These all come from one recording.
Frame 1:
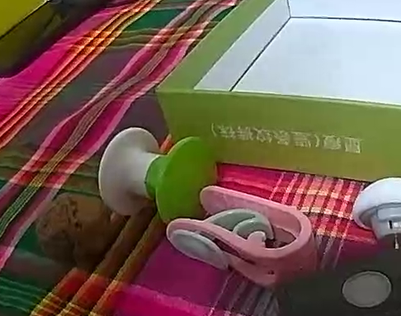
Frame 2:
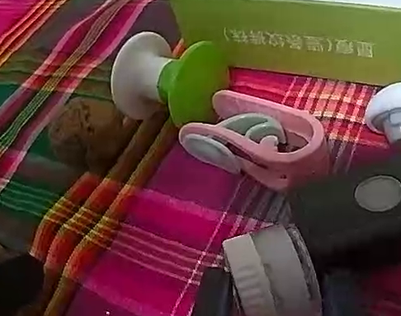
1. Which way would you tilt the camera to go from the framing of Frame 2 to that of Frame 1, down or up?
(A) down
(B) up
(B) up
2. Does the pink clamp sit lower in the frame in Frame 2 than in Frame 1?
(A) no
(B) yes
(A) no
